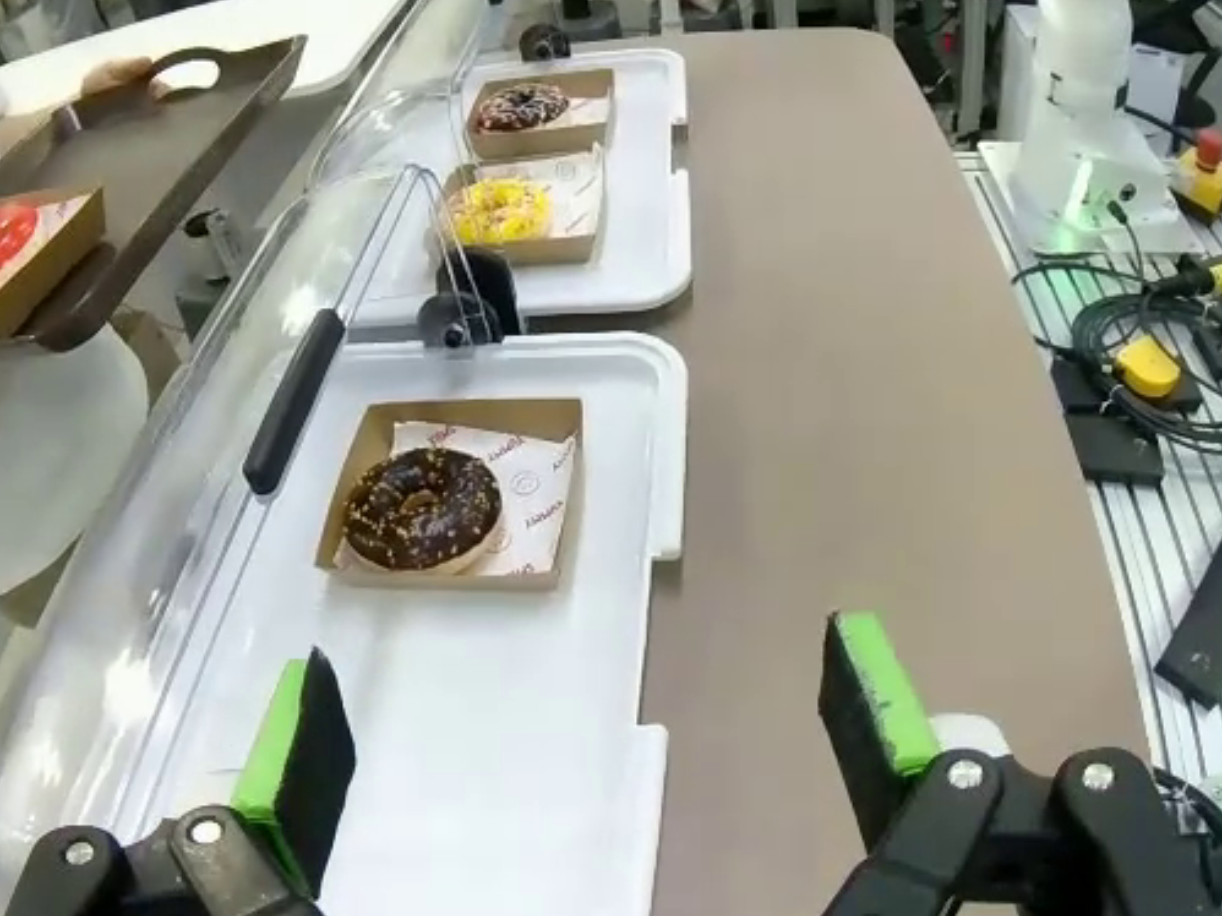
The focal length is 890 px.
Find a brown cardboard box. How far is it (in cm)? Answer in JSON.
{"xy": [549, 420], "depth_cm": 55.3}
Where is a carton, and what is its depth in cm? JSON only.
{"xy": [50, 273], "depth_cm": 47.5}
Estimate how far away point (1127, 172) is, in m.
0.776
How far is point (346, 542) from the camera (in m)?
0.503
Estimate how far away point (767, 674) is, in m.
0.426
